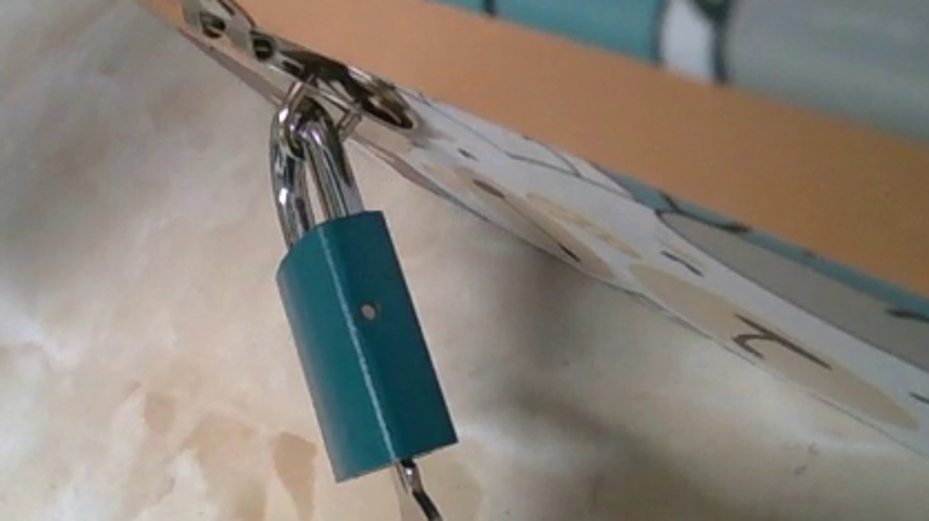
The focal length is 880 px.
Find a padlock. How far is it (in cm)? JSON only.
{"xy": [378, 400], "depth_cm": 8.8}
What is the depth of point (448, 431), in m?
0.090
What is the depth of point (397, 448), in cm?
8.6
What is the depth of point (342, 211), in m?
0.095
